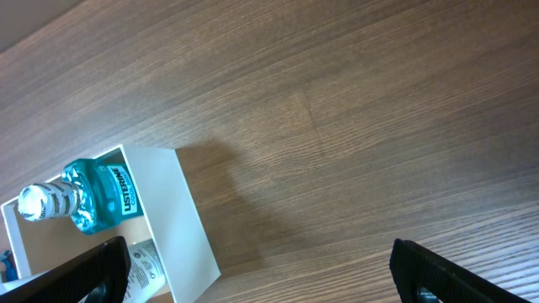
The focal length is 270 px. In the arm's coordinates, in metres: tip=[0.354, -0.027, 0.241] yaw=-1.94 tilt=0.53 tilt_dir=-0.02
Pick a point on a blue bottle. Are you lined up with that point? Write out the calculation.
Blue bottle: at (94, 197)
Where the gripper would land: (308, 192)
Offset right in the picture ≈ -0.195 m
Offset up in the picture ≈ 0.001 m
Picture right, in the arm's axes = (cos(yaw), sin(yaw)) = (cos(-1.94), sin(-1.94)) = (-0.361, -0.933)
Picture up, in the arm's axes = (-sin(yaw), cos(yaw)) = (0.933, -0.361)
Move = offset right × picture right + offset up × picture up = -0.195 × (-0.361, -0.933) + 0.001 × (0.933, -0.361) = (0.071, 0.182) m
Goal = tip + move = (0.354, -0.027) + (0.071, 0.182) = (0.425, 0.155) m
Distance to move = √(0.071² + 0.182²) = 0.195 m
Lined up (within 0.02 m)? 0.195 ≥ 0.02, so no
